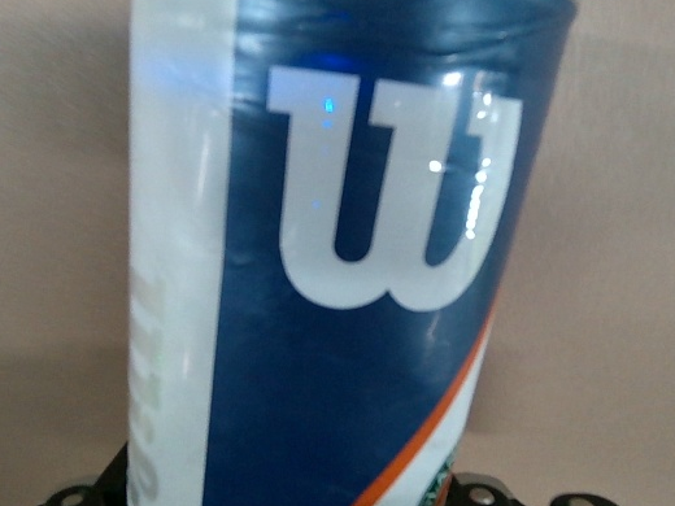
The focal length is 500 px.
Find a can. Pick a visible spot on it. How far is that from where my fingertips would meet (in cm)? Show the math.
Where the fingertips would meet: pixel (281, 435), depth ≈ 16.4 cm
Can: pixel (342, 95), depth ≈ 7.7 cm
Forward = object depth - fingertip depth = 7.7 - 16.4 = -8.7 cm
Right of the fingertips ≈ 1.5 cm
Down from the fingertips ≈ -8.4 cm
Straight-line distance = sqrt(forward^2 + right^2 + down^2) = sqrt((-8.7)^2 + 1.5^2 + (-8.4)^2) = 12.2 cm
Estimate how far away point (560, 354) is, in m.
0.151
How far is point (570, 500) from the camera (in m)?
0.103
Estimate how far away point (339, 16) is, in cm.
7.4
